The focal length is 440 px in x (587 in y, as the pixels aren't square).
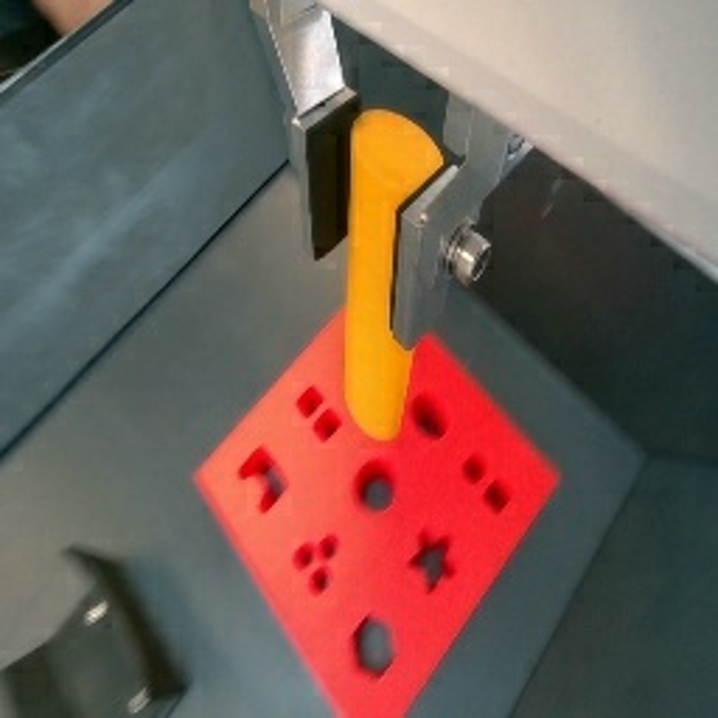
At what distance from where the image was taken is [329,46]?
0.419 ft

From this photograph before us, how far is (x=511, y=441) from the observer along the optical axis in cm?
38.9

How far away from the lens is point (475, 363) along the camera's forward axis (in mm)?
471

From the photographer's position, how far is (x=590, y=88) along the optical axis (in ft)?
0.198

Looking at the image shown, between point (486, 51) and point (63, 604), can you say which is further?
point (63, 604)

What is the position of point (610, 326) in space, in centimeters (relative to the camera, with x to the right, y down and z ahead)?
(23.5, -2.2, 39.3)

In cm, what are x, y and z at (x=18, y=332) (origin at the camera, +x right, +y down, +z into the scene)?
(-35.9, -2.2, 46.7)

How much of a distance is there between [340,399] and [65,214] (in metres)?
0.344

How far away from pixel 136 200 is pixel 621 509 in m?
0.572

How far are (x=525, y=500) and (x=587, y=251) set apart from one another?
17.1cm

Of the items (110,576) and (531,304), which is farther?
(531,304)

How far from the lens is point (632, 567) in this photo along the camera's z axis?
1.205ft

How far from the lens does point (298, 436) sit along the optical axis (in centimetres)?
40.6

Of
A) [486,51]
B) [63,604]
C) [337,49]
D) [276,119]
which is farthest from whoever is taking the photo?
[276,119]

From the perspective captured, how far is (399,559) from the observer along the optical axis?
14.32 inches

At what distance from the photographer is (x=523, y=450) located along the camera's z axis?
0.386m

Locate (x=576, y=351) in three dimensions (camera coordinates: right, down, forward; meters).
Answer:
(0.224, -0.005, 0.432)

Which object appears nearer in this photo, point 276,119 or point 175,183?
point 175,183

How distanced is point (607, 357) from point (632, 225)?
107mm

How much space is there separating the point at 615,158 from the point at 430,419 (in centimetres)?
37.2

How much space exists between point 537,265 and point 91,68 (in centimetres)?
49.9

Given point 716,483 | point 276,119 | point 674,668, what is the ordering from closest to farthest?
point 674,668, point 716,483, point 276,119

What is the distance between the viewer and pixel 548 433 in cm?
44.0
